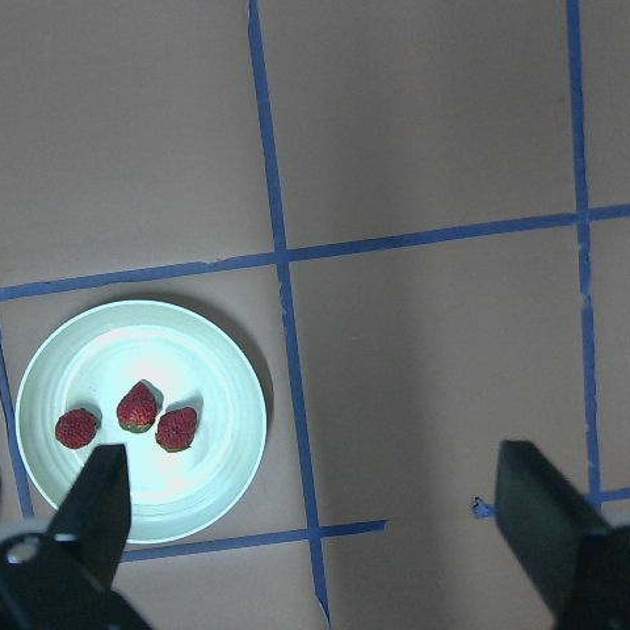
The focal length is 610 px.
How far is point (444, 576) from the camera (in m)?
0.53
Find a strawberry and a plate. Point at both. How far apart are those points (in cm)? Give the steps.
Strawberry: at (139, 407), depth ≈ 47.5 cm
Plate: at (118, 344), depth ≈ 48.8 cm
Gap in the image plane ≈ 5.2 cm
Depth gap = 48.8 - 47.5 = 1.3 cm
Distance = sqrt(gap in the image plane^2 + depth gap^2) = sqrt(5.2^2 + 1.3^2) = 5.4 cm
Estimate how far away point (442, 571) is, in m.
0.53
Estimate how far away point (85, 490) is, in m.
0.12
